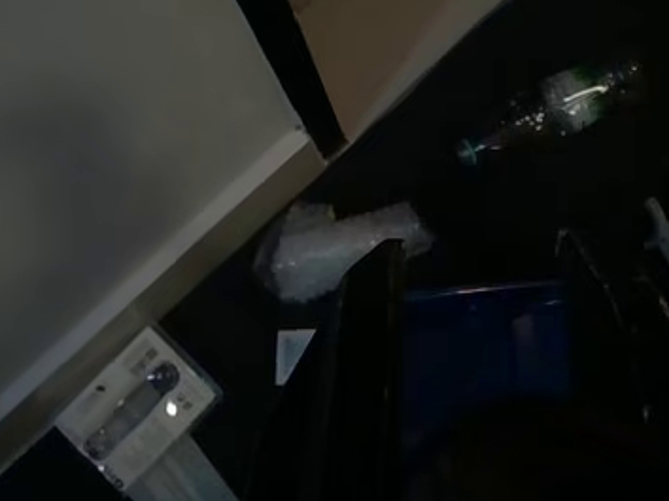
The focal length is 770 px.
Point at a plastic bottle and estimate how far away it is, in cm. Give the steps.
Location: (579, 95)
Edge pixels: (457, 149), (643, 70)
Apparent size = √((643 − 457)² + (149 − 70)²) = 202 px
Physical size ≈ 18.5 cm
Depth = focal length × physical size / apparent size = 770 × 18.5 / 202 = 70.5 cm
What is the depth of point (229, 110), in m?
0.553
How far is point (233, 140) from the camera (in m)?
0.590
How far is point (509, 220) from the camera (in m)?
0.703
